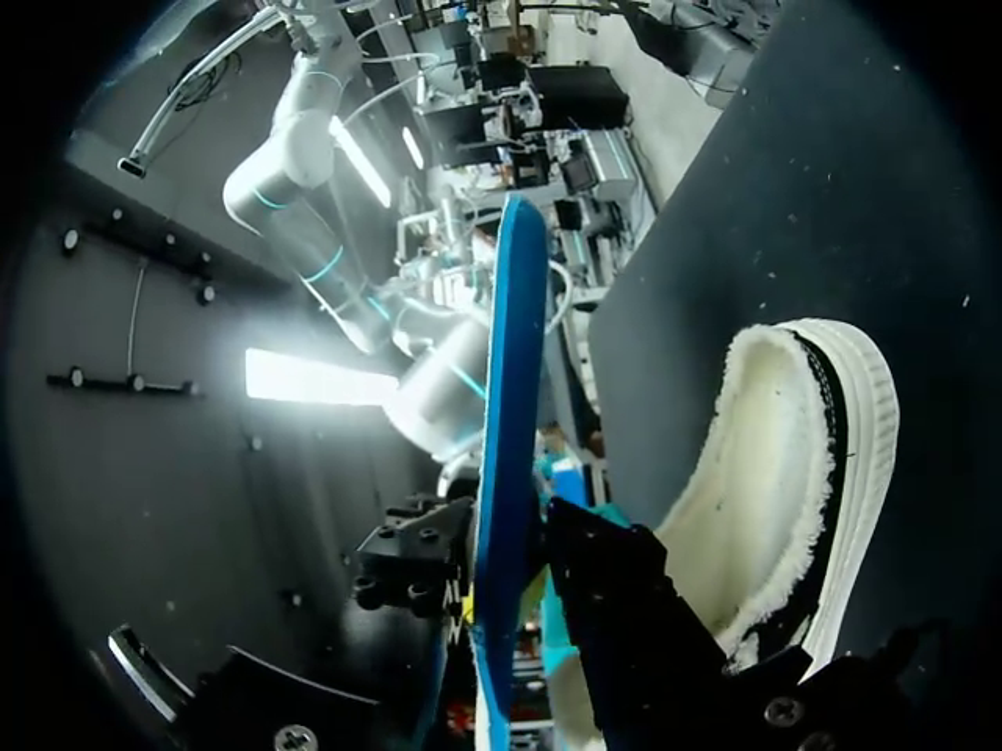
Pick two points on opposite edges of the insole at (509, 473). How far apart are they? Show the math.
Actual span ≈ 1.2 cm
Endpoints: (480, 471), (531, 475)
Span in the image = sqrt((531 - 480)^2 + (475 - 471)^2) = 51 px
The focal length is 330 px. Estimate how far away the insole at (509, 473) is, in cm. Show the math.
Distance = focal length * actual span / span in the image = 330 * 1.2 / 51 = 7.8 cm
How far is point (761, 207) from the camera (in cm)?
11.4
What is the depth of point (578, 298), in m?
1.28
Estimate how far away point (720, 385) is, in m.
0.20
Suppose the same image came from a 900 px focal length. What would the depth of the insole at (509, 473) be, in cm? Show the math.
Distance = focal length * actual span / span in the image = 900 * 1.2 / 51 = 21.2 cm
